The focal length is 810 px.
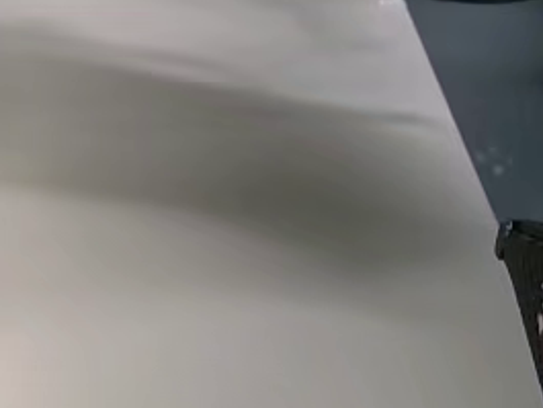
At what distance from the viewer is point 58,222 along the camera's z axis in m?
0.316

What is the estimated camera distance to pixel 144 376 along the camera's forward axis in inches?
11.08

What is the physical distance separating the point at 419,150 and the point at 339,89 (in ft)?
0.172

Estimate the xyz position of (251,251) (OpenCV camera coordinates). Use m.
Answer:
(-0.009, 0.019, 0.330)

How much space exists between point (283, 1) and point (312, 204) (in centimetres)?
15.8

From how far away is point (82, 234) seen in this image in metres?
0.315

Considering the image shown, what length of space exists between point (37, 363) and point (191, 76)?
17.8 cm

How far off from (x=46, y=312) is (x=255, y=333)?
0.078 meters

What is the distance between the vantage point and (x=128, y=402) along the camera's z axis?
0.273 m

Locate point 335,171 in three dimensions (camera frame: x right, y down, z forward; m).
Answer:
(0.028, -0.015, 0.376)

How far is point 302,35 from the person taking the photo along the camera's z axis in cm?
44.4

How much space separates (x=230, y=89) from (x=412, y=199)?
0.335ft

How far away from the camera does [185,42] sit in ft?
1.367

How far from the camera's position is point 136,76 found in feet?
1.279

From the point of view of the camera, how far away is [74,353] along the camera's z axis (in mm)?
281

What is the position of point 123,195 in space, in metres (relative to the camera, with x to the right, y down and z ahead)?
(-0.062, -0.003, 0.335)

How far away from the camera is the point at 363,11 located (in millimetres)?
476
